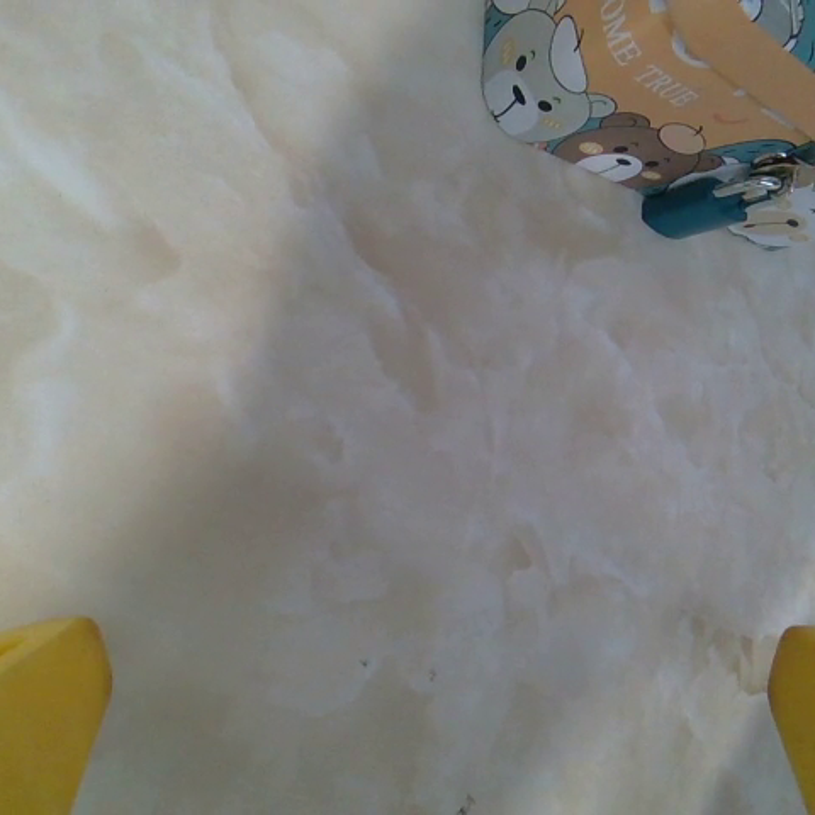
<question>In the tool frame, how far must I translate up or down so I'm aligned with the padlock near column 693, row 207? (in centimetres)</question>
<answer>up: 3.7 cm</answer>
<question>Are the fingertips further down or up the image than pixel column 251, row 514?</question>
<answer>down</answer>
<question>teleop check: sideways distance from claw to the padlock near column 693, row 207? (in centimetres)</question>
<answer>right: 8.3 cm</answer>
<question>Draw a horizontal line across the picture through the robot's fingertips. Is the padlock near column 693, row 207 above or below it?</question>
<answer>above</answer>
